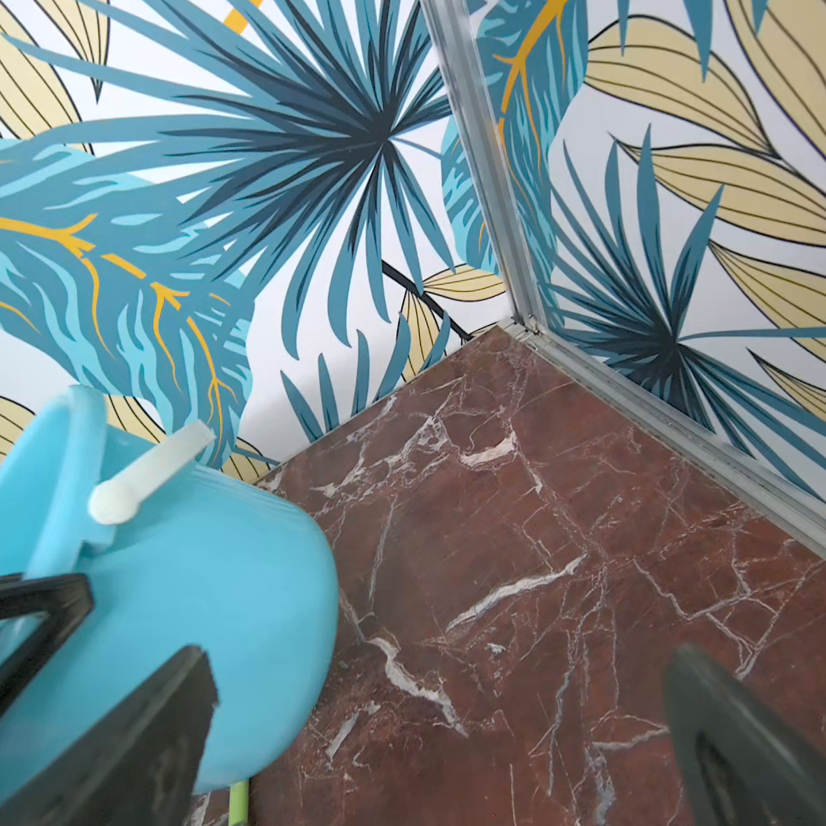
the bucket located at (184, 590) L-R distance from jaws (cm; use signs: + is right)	-12.2
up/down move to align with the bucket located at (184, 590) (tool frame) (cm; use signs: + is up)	-8.9
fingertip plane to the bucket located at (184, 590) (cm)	10.1
